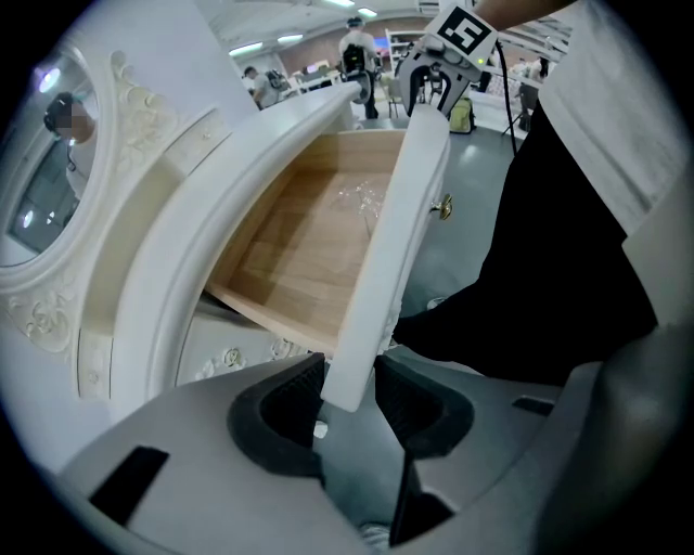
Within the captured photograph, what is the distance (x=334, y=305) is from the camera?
0.198 meters

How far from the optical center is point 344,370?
83 millimetres

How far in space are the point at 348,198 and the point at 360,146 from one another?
95 mm

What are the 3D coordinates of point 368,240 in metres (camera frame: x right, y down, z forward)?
(0.026, -0.048, 0.224)

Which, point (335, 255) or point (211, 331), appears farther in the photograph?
point (335, 255)

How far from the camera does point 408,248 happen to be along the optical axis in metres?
0.099

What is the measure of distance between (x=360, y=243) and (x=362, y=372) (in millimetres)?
173

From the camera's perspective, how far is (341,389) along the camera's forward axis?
7.8cm

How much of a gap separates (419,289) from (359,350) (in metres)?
0.798

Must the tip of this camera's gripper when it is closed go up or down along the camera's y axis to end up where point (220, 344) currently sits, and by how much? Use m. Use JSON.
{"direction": "down", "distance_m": 0.022}

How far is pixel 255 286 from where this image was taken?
0.769 ft

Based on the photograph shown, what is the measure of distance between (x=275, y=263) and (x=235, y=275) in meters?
0.085

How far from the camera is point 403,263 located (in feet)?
0.322

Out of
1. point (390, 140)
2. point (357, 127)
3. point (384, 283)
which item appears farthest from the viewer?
point (357, 127)

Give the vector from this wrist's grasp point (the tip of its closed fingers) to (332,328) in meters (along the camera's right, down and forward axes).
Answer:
(-0.028, 0.010, 0.076)

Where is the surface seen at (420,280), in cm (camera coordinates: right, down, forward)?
(37.1, 2.8, 82.0)

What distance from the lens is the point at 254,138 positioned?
0.567 ft

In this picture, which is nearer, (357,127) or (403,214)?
(403,214)

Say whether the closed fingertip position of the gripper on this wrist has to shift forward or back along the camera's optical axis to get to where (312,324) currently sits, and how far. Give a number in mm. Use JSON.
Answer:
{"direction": "forward", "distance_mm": 83}

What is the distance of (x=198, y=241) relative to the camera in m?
0.105

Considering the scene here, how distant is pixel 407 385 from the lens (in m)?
0.065

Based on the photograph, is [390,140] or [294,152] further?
[390,140]

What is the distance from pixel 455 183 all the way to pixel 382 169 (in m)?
1.168

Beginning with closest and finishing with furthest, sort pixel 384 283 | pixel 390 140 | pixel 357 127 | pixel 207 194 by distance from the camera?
pixel 384 283 < pixel 207 194 < pixel 390 140 < pixel 357 127

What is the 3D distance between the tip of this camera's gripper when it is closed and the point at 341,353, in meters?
0.026

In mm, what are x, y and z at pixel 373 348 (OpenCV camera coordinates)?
(14, 42, 88)

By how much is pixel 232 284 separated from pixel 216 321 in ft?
0.418
